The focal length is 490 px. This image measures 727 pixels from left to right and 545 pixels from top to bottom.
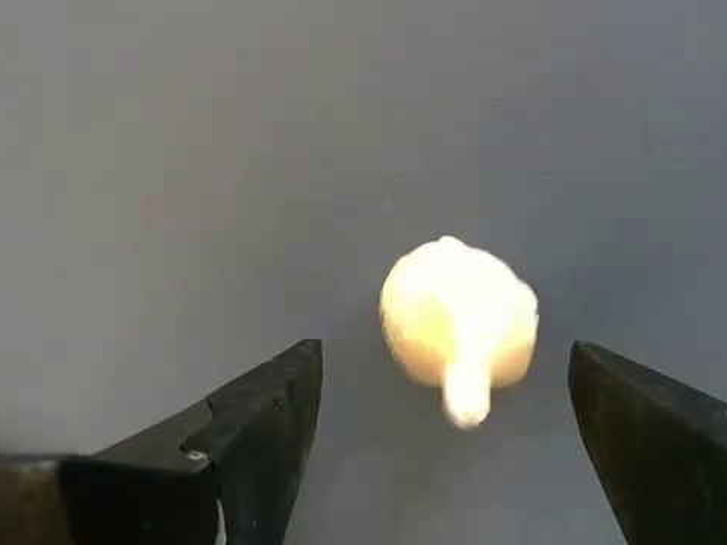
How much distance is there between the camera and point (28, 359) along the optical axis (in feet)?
0.465

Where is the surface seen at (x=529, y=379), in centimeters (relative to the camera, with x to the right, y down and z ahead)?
(4.4, 2.8, 12.7)

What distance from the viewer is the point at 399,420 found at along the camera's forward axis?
13.6cm

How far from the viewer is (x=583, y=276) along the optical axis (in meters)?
0.116

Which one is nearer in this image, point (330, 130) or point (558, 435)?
point (330, 130)

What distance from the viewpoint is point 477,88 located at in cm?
10.5

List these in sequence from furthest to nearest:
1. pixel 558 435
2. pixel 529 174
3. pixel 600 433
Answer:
pixel 558 435, pixel 529 174, pixel 600 433

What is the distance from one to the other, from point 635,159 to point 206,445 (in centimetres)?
10.2

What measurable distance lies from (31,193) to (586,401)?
5.40 inches

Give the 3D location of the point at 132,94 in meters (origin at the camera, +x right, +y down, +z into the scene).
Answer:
(-0.052, -0.040, 0.113)

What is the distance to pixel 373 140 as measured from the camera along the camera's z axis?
0.363 feet

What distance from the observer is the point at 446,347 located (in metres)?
0.094

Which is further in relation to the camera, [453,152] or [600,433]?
[453,152]

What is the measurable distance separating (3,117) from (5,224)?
2.7 cm

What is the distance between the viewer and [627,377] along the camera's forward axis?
0.082m

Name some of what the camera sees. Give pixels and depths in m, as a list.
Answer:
- whitish garlic bulb (456, 317): 0.095 m

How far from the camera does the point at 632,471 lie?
80 mm

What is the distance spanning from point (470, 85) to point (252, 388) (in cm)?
7.6
